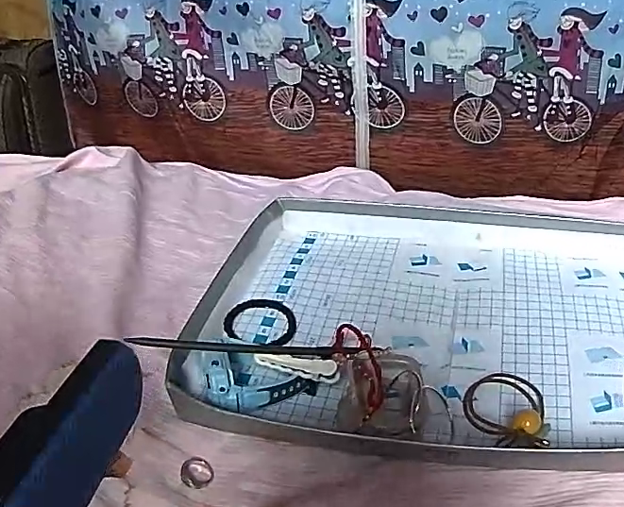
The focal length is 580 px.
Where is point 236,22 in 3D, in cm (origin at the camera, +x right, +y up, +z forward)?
(-15.7, 44.9, 107.4)

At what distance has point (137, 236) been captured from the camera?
1.795 ft

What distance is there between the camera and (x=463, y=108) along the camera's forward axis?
40.99 inches

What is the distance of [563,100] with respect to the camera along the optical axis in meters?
0.979

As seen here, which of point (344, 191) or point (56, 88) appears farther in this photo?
point (56, 88)

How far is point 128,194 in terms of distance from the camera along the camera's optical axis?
0.590 metres

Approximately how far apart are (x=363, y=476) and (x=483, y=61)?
33.26 inches

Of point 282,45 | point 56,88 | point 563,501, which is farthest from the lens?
point 56,88

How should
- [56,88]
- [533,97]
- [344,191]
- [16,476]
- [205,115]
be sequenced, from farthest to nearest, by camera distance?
[56,88]
[205,115]
[533,97]
[344,191]
[16,476]

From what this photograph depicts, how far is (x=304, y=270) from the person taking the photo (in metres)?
0.508

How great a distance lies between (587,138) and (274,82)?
63.1cm

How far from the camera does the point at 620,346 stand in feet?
1.291

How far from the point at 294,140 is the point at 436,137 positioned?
0.294m

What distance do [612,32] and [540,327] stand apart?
730 millimetres

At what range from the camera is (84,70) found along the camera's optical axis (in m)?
1.254

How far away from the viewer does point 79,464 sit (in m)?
0.087

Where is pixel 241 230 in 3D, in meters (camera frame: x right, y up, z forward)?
(-0.070, 0.021, 0.569)

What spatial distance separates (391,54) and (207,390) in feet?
2.633

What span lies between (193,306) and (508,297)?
259mm

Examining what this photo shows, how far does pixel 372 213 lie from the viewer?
1.771 feet

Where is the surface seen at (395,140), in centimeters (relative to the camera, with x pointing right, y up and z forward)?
(16.3, 22.3, 112.3)

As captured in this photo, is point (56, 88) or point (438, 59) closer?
point (438, 59)

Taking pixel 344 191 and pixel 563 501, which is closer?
pixel 563 501
